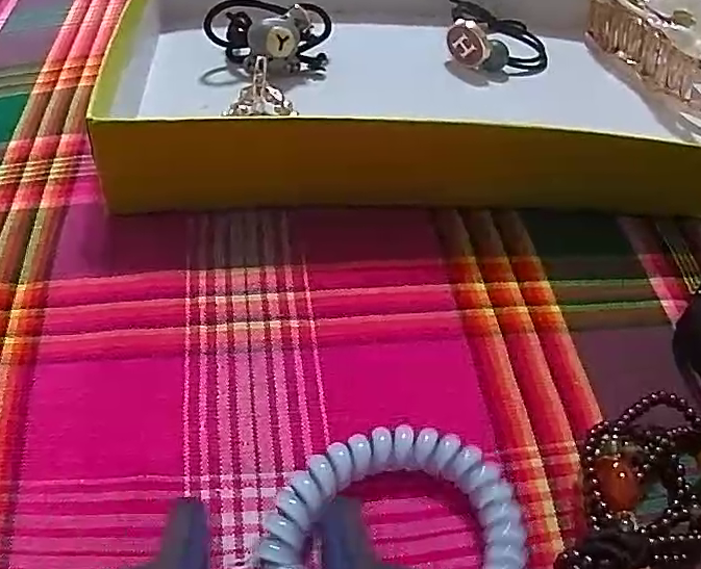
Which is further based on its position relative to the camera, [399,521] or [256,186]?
[256,186]

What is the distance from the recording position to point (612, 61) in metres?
0.283

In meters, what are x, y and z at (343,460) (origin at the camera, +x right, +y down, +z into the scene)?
(-0.001, 0.037, 0.130)

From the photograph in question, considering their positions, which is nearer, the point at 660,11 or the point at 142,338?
the point at 142,338

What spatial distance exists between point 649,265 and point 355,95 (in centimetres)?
12.0

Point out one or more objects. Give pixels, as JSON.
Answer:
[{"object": "dark bead strand", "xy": [643, 496]}]

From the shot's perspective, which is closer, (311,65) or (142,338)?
(142,338)

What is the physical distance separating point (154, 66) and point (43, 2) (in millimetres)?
121

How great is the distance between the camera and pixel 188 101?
22.5 centimetres

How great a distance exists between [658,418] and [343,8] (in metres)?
0.226

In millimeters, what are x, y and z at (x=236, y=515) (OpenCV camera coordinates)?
(-23, 48, 125)

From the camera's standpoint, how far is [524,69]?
0.861 feet

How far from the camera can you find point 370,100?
0.757ft

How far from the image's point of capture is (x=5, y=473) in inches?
4.89

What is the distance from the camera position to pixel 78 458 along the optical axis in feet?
0.426

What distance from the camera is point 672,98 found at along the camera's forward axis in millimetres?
253

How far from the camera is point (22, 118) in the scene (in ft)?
0.722

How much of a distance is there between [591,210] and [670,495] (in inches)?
4.00
